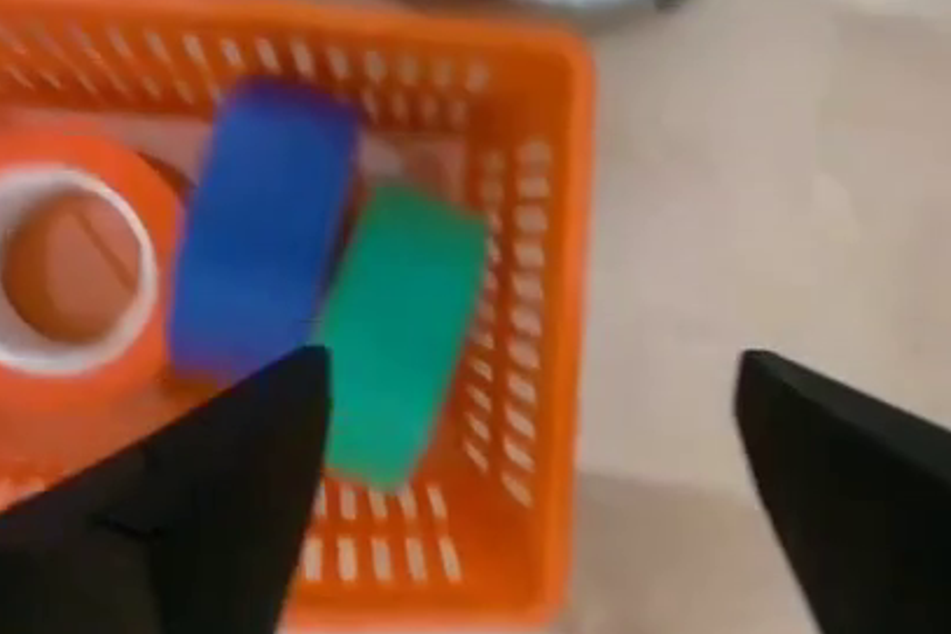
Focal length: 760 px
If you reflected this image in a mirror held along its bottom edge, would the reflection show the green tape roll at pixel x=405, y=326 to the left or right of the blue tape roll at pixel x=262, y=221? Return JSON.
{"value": "right"}
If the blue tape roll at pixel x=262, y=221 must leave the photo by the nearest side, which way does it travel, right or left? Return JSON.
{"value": "left"}
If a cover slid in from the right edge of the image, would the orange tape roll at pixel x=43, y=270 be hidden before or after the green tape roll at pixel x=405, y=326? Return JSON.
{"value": "after"}
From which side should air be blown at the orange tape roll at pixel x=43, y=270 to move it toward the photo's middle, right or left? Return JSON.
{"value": "left"}
